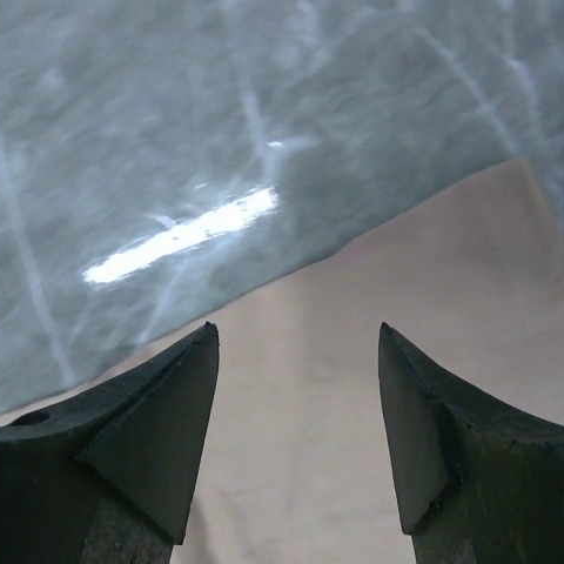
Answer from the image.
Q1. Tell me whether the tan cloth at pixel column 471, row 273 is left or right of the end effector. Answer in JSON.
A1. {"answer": "right"}

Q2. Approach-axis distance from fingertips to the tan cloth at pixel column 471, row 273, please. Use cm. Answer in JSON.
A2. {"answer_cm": 3.4}

